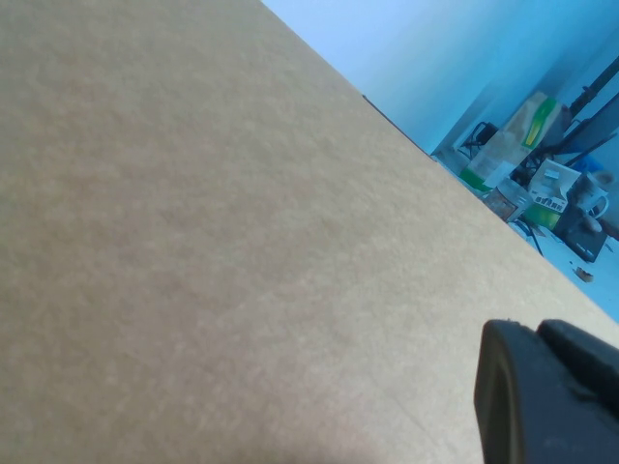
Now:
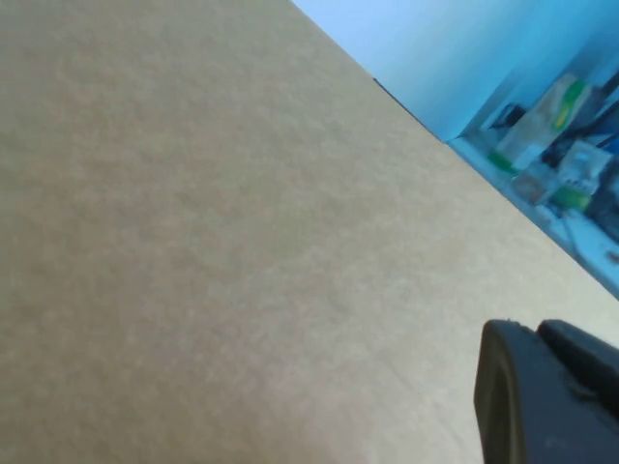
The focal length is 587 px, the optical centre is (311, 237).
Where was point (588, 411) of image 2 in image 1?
on the gripper
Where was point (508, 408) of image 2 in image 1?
on the gripper
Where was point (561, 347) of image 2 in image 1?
on the gripper
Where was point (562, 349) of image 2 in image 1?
on the gripper
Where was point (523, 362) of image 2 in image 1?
on the gripper
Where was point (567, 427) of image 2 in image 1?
on the gripper
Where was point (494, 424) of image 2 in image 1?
on the gripper
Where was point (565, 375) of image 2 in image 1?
on the gripper
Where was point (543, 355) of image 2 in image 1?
on the gripper
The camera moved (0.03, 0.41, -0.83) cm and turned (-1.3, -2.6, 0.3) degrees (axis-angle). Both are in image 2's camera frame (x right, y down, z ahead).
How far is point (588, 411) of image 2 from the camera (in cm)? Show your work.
Match in image 1: it moves with the camera, so can't triangulate
Depth ≈ 8.7 cm
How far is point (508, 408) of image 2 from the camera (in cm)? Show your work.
Match in image 1: it moves with the camera, so can't triangulate
Depth ≈ 9.8 cm
